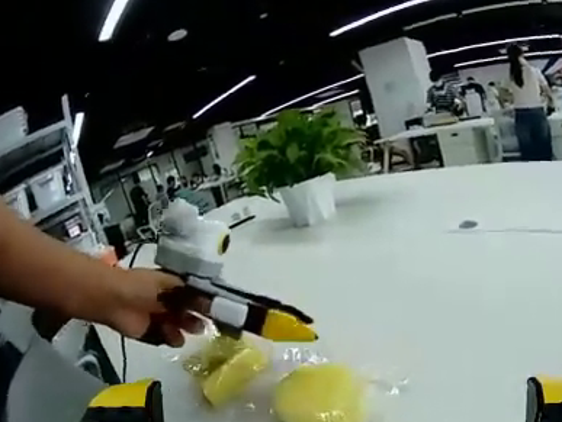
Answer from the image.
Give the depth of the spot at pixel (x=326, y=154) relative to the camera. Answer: 79.0 centimeters.
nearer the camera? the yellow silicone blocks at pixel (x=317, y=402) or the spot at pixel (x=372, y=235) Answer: The yellow silicone blocks at pixel (x=317, y=402).
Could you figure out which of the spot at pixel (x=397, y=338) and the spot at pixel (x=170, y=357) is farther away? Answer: The spot at pixel (x=170, y=357).
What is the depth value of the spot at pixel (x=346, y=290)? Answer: 45.6 centimeters.
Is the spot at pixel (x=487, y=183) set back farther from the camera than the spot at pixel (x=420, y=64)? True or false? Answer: False.
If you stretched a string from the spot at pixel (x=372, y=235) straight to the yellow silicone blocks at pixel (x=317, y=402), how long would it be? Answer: 46.0 centimeters.
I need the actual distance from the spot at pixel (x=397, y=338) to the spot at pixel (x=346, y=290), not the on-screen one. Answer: 15.3 centimeters.
